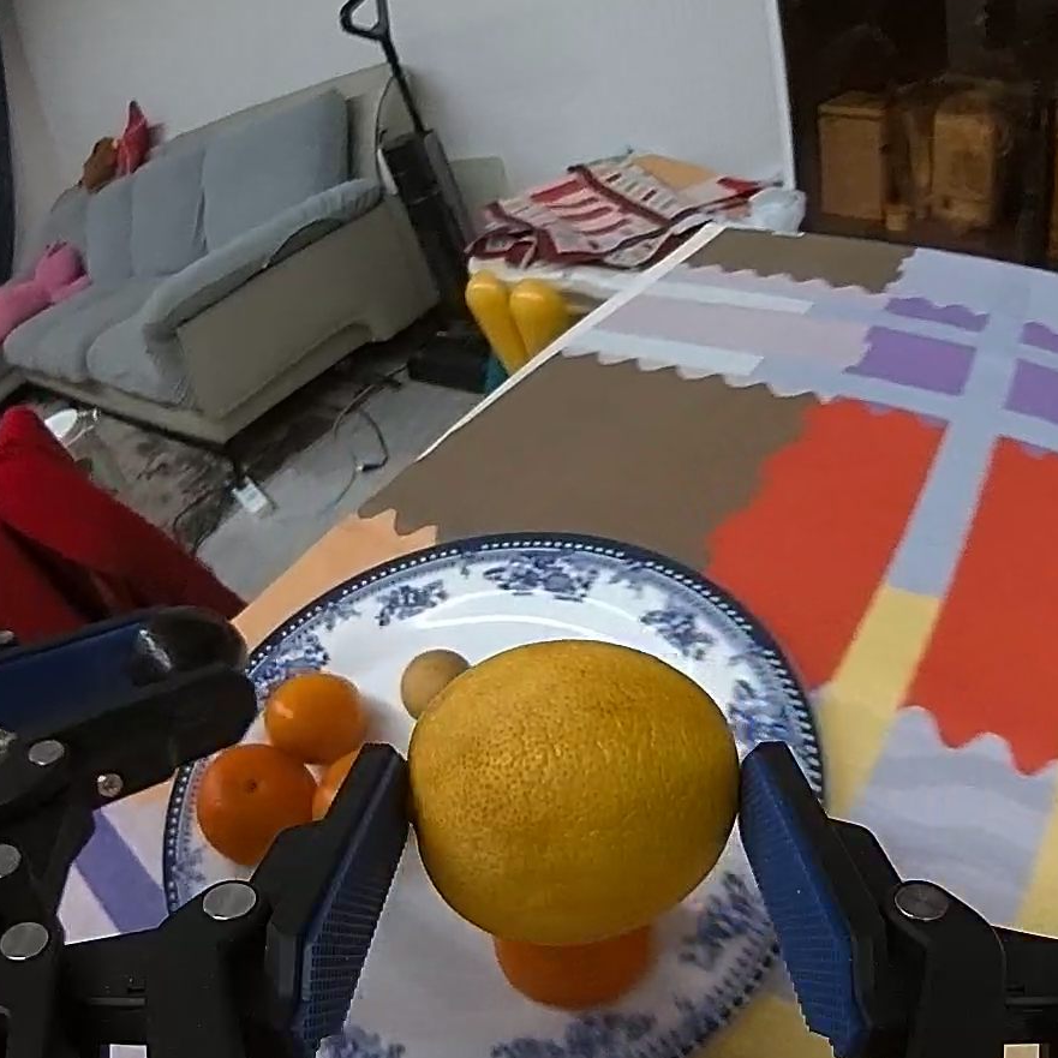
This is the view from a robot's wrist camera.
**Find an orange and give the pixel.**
(575, 969)

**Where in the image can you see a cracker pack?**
Not found.

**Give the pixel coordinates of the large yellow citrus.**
(575, 813)

